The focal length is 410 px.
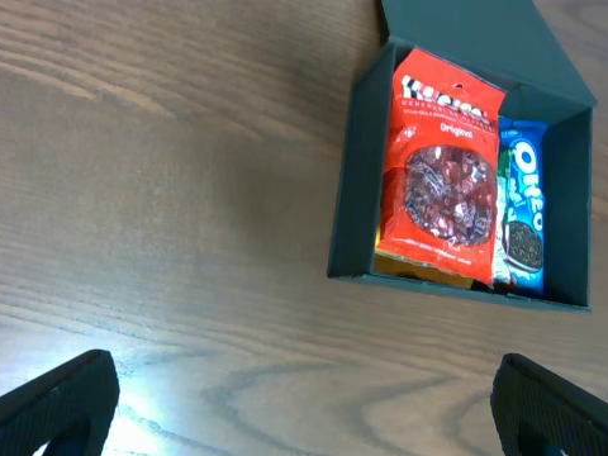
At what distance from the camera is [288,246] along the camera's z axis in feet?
1.153

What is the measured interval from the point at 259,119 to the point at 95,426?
0.305 metres

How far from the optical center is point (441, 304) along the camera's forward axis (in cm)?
38.2

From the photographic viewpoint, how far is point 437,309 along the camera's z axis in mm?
380

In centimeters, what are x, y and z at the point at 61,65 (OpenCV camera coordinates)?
(-19.3, -12.9, 32.3)

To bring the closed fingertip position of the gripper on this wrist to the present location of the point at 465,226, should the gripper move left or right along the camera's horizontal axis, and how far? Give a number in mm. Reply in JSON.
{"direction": "right", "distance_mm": 121}

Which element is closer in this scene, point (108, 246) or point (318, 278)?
point (108, 246)

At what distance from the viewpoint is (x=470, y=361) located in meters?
0.382

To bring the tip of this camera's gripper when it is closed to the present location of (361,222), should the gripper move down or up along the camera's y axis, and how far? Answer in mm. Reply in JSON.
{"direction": "up", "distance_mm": 38}

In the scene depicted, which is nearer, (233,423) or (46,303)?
(46,303)

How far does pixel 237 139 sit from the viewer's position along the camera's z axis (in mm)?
352

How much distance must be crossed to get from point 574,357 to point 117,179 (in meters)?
0.462

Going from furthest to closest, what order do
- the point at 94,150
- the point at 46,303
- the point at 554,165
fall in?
the point at 554,165
the point at 94,150
the point at 46,303

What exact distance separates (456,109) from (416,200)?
0.291 ft

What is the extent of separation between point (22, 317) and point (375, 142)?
0.290 m

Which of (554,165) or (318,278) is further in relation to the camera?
(554,165)

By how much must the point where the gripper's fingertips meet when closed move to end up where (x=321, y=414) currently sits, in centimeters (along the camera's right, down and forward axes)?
(1.6, 12.1, 24.4)

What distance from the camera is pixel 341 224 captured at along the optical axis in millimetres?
352

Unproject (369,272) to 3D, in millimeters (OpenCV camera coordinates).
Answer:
(45, 31, 284)

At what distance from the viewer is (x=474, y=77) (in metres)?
0.333

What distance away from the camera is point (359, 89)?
371mm

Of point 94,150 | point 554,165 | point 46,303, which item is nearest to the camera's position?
point 46,303

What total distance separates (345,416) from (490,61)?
321 millimetres

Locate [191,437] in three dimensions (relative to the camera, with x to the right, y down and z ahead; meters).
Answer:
(-0.086, 0.160, 0.312)

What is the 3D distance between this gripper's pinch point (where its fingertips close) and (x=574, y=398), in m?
0.054

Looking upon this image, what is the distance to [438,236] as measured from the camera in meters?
0.296

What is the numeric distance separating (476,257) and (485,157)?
79 mm
